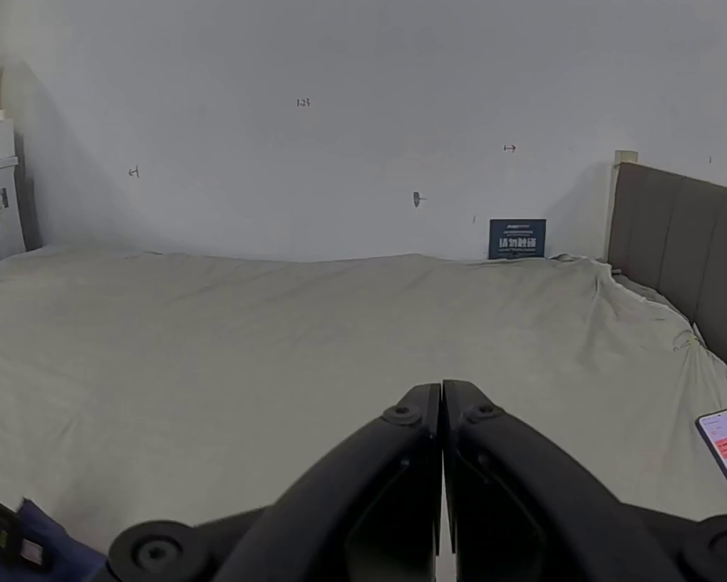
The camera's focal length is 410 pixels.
Input: What's the camera's distance to the spot at (x=595, y=55)?
(A) 90.9 centimeters (B) 41.9 centimeters (C) 197.4 centimeters (D) 19.3 centimeters
Output: (A)
Input: Tell me the distance between the camera and the spot at (x=606, y=346).
(A) 127.1 centimeters (B) 64.3 centimeters (C) 32.6 centimeters (D) 251.2 centimeters
Output: (B)
Input: If I'm looking through this camera, how far away is the spot at (x=490, y=55)?
(A) 96.8 centimeters (B) 139.0 centimeters
Output: (A)
Input: camera to the spot at (x=448, y=272) distance pls
(A) 298.5 centimeters (B) 178.6 centimeters (C) 106.9 centimeters
Output: (C)
